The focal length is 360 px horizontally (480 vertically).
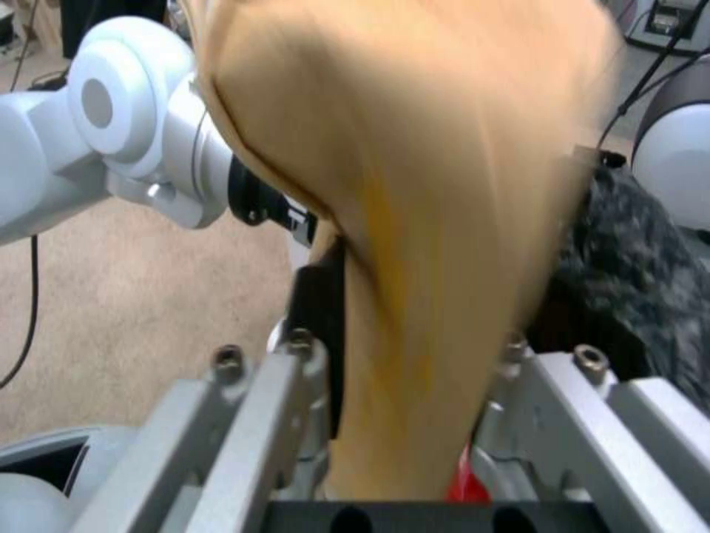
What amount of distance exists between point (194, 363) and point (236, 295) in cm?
17.2

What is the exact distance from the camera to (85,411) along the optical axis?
78.1cm

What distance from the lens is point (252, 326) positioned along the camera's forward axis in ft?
2.910

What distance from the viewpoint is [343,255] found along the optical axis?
11.3cm

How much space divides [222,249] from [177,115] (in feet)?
2.702

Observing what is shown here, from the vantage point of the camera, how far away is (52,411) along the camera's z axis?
78.4cm

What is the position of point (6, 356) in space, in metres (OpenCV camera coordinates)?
(-0.836, 0.163, 0.860)

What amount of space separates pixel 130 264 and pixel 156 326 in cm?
23.7

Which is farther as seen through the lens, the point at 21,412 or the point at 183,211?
the point at 21,412

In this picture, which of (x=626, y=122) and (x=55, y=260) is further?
(x=626, y=122)

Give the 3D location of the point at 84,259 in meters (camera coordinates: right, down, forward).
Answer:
(-0.811, -0.013, 1.072)

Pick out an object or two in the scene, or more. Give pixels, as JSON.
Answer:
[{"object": "bag", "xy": [414, 221]}]

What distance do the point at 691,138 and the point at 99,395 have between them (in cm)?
116.0

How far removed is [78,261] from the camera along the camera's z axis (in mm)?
1069

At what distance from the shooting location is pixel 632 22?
1729mm

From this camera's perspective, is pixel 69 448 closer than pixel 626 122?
Yes

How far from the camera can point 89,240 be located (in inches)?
44.16

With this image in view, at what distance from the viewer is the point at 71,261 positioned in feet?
3.512
